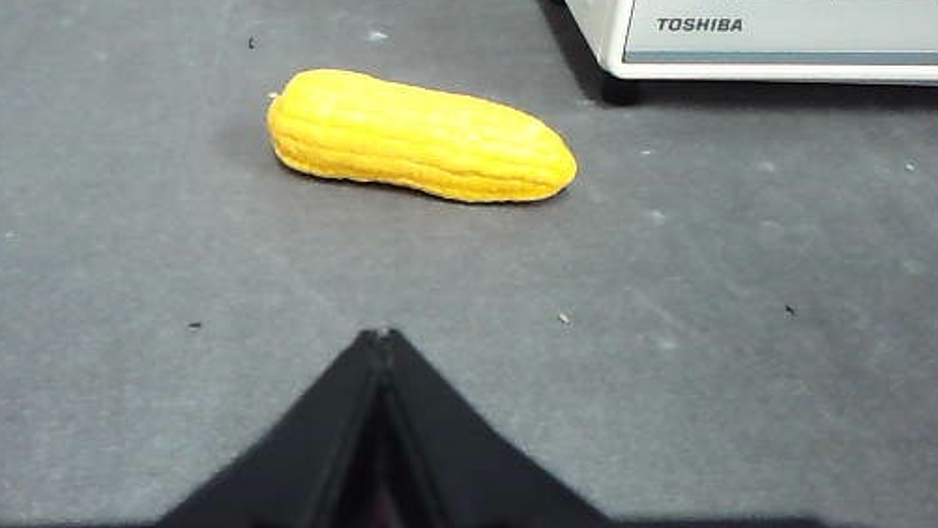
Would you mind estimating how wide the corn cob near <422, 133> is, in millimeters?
44 mm
